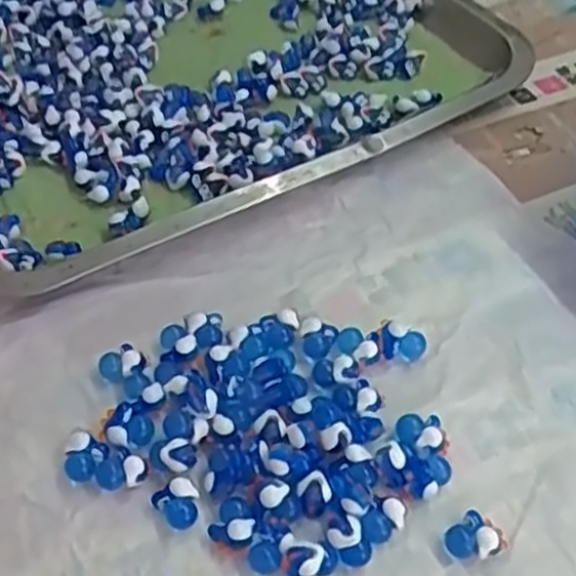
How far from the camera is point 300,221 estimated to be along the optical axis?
1.311 feet

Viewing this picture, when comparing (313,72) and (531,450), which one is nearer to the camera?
(531,450)

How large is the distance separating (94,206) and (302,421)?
0.162 m

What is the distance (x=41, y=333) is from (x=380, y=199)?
0.184 meters

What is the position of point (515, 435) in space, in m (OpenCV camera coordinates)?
(0.093, 0.061, 0.331)

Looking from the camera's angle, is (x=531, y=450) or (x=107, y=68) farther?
(x=107, y=68)

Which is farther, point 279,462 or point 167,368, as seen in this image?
point 167,368

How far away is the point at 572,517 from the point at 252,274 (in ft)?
0.563

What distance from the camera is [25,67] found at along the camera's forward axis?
0.454 m

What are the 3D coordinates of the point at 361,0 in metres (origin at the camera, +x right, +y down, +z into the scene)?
(0.045, -0.182, 0.513)

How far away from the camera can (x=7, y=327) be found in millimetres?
347

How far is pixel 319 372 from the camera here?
1.108 ft

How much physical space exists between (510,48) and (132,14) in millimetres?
226

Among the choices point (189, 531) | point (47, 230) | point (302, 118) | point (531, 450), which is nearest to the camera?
point (189, 531)

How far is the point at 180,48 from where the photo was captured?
48.5 centimetres

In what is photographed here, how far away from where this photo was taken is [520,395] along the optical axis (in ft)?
1.128

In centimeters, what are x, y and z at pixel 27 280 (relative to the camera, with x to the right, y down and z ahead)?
(-11.9, -0.4, 34.8)

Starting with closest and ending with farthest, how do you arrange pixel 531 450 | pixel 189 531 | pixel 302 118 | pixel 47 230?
1. pixel 189 531
2. pixel 531 450
3. pixel 47 230
4. pixel 302 118

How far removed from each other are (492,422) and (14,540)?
0.199 metres

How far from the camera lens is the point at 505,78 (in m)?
0.451

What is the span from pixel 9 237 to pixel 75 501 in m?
0.137

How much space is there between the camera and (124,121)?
0.424 m

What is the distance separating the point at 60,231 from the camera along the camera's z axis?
14.89 inches
